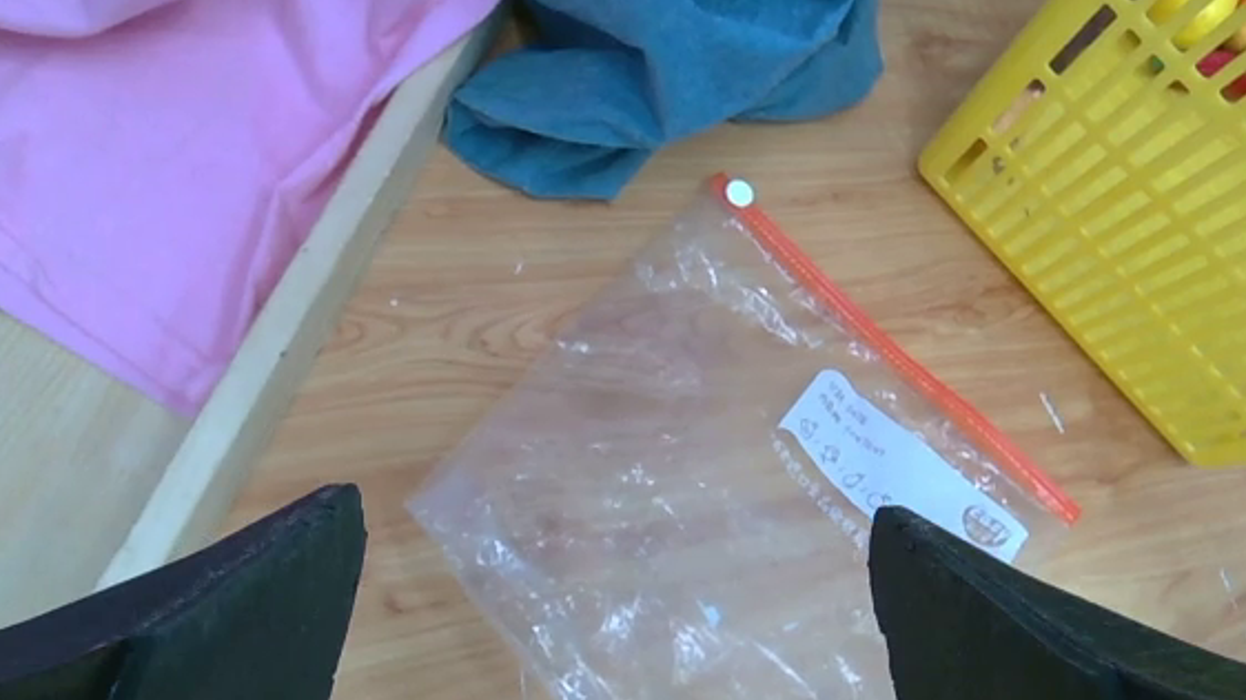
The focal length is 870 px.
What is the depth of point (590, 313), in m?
0.434
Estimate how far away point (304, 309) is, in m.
0.338
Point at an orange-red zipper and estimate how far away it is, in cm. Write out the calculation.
Position in the image: (772, 238)
Opposite edges: (712, 182), (1075, 520)
Size in the image = sqrt((1075 - 712)^2 + (520 - 182)^2) = 496 px
Real size ≈ 26.8 cm
Distance from the camera = focal length * real size / size in the image = 870 * 26.8 / 496 = 47.0 cm
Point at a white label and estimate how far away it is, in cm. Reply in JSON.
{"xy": [856, 444], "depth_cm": 45.4}
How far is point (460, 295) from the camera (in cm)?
41.6
